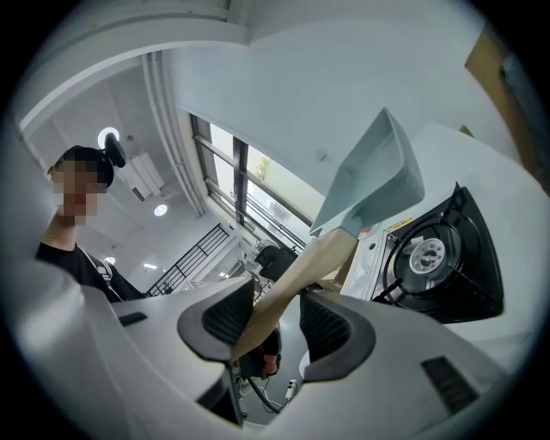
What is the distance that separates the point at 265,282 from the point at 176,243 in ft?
14.274

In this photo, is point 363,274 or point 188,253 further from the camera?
point 188,253

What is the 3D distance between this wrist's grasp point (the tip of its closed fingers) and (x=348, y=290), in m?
0.429

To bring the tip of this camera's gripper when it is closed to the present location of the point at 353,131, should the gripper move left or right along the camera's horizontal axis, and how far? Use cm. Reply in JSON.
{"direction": "right", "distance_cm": 64.7}

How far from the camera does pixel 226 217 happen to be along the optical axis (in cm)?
511.9

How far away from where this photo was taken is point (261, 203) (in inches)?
122.83

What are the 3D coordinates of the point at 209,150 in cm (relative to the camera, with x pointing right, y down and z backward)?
(-182.1, -184.9, -311.4)

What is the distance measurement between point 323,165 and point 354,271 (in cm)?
112.0

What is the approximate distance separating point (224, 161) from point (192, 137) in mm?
1456

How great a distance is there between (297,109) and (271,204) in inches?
79.28

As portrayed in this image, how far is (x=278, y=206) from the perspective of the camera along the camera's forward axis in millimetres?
2756

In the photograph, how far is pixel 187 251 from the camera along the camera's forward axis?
511.5cm

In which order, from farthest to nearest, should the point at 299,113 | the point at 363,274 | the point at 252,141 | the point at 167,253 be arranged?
the point at 167,253 > the point at 252,141 > the point at 299,113 > the point at 363,274

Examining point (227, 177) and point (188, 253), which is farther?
point (188, 253)

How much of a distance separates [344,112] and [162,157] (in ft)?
16.828

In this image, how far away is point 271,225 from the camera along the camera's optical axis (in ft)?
11.143

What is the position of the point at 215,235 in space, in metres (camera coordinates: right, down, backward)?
(-2.931, 0.828, -5.957)

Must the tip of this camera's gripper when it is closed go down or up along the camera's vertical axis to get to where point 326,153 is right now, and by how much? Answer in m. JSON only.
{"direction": "up", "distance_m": 0.681}

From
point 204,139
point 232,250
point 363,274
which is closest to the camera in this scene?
point 363,274

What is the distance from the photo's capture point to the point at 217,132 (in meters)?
2.379

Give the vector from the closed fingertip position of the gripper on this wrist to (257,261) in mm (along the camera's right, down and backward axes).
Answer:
(-202, 450, -1338)

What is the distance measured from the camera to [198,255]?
5.243m

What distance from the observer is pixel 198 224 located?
19.273 ft

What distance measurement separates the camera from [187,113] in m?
2.391

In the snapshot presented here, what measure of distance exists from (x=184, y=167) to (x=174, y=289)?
5.049m

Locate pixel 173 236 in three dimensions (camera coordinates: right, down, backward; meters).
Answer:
(-4.769, 0.874, -5.111)

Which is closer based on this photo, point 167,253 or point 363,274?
point 363,274
